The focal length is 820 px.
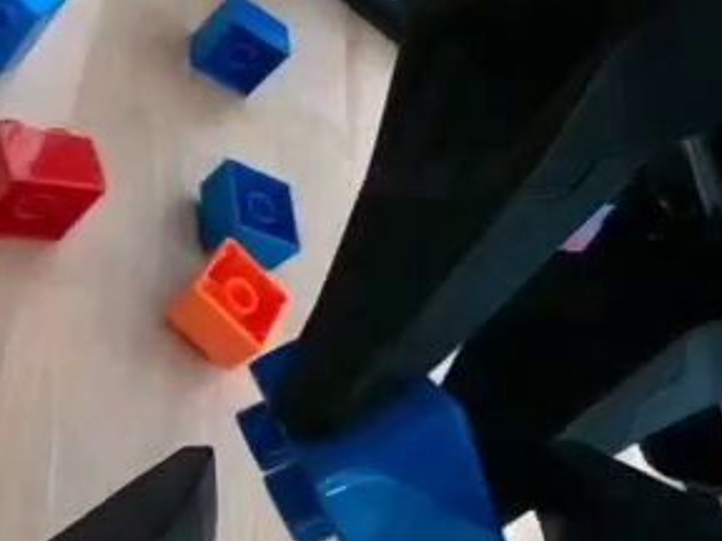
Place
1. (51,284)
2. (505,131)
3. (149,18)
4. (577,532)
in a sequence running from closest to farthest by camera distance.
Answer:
(577,532), (505,131), (51,284), (149,18)

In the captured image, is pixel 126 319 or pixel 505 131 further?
pixel 126 319

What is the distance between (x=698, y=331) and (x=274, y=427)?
0.067 m

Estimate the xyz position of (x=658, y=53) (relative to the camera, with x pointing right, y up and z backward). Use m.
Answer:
(0.035, 0.026, -0.104)

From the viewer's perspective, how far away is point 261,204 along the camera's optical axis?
12.26 inches

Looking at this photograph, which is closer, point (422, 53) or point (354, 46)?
point (422, 53)

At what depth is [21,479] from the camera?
0.209m

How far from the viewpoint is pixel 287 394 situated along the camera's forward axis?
10.2 centimetres

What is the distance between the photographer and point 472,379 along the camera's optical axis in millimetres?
131

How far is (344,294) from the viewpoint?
107 mm

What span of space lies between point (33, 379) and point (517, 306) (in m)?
0.149

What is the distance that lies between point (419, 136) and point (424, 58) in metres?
0.018

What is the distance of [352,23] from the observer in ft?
1.635

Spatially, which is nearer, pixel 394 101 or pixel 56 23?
pixel 394 101

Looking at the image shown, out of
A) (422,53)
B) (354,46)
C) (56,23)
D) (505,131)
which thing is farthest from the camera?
(354,46)

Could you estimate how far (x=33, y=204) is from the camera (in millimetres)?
231

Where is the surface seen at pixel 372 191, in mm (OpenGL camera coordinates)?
(1, 11, -117)

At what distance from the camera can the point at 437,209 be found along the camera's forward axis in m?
0.108

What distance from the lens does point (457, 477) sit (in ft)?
0.322

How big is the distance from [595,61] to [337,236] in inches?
10.91

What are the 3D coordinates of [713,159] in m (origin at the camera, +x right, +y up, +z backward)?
(0.059, 0.018, -0.144)

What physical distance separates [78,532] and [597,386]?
7.8 centimetres

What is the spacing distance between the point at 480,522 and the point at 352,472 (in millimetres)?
18
